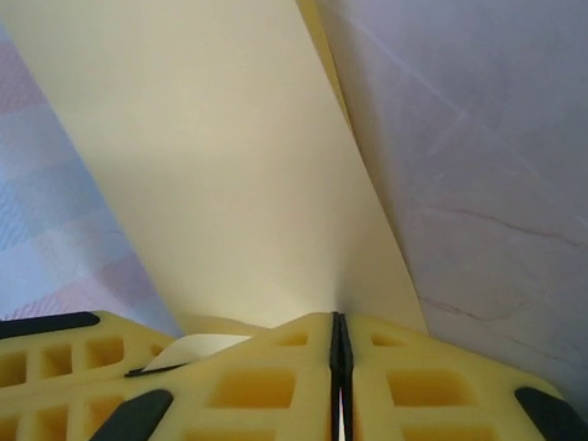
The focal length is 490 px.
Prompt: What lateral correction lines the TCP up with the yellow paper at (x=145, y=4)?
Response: left by 3.7 cm

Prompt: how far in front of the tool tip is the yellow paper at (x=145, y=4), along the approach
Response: 2.6 cm

